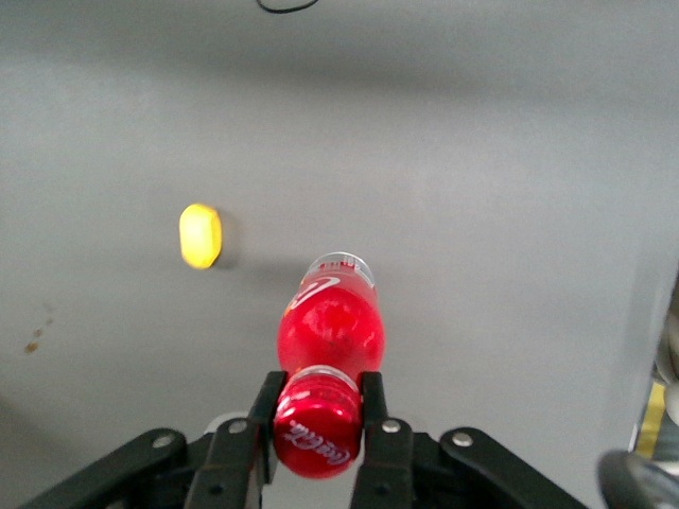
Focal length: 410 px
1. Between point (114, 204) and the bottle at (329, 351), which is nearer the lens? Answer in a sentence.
The bottle at (329, 351) and point (114, 204) differ in depth, and the closer of them is the bottle at (329, 351).
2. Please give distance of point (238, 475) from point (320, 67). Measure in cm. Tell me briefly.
The 3D distance between point (238, 475) and point (320, 67) comes to 50cm.
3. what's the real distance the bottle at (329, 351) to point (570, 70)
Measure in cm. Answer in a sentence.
The 3D distance between the bottle at (329, 351) and point (570, 70) comes to 50cm.
